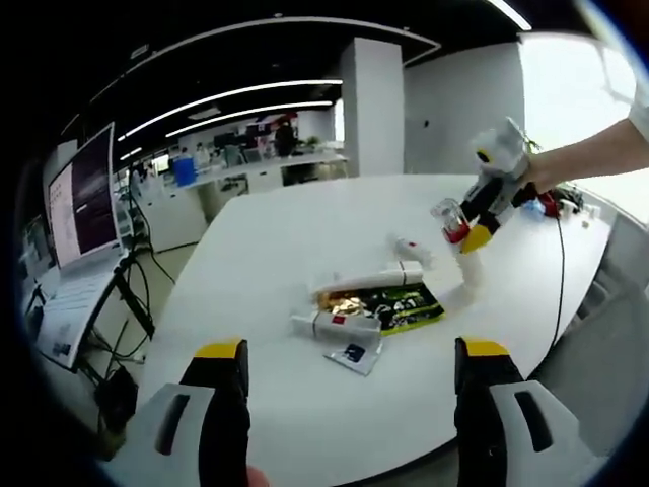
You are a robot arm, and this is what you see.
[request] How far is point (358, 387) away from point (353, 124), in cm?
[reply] 296.3 cm.
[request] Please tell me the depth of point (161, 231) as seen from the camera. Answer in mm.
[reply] 1981 mm.
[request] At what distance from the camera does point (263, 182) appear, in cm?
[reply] 216.6 cm.
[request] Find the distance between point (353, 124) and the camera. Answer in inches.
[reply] 99.4 in.
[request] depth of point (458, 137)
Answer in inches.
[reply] 89.6 in.
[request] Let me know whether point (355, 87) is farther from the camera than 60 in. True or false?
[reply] True.
